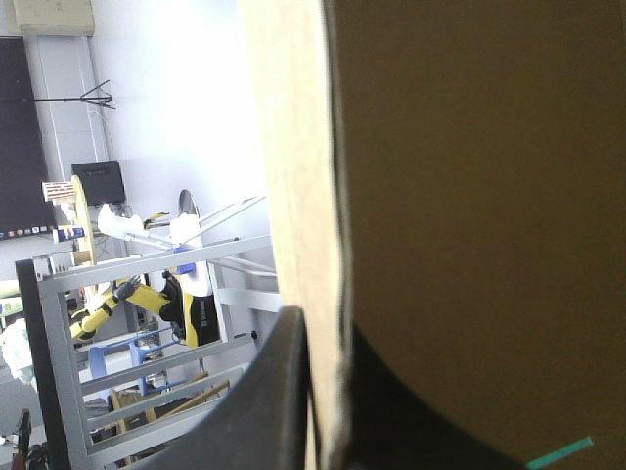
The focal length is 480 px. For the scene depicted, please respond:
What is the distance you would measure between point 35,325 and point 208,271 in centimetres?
81.0

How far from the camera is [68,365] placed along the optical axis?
1050 mm

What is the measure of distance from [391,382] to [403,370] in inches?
2.86

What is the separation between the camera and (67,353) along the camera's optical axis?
1050mm

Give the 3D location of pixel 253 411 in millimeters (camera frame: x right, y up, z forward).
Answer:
(-8, -30, 73)

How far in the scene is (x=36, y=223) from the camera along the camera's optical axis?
12.459 feet

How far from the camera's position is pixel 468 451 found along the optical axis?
0.060 metres

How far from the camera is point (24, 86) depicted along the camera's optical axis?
3817mm

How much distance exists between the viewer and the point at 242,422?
70mm

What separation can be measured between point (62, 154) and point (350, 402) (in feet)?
14.263

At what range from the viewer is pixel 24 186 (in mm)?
3772

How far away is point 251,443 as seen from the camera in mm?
64

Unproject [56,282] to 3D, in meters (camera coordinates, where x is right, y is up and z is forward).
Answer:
(-0.539, -0.153, 1.042)

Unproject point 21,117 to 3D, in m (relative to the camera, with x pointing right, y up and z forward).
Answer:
(-2.228, 0.720, 3.783)

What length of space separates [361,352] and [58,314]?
1115mm

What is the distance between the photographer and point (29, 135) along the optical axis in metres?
3.806
